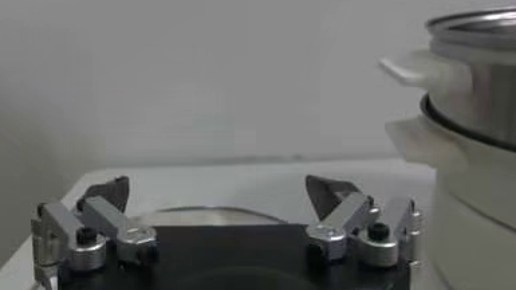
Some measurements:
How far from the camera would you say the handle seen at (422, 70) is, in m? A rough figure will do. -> Somewhere near 0.32 meters.
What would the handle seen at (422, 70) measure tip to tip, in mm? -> About 71 millimeters, I think.
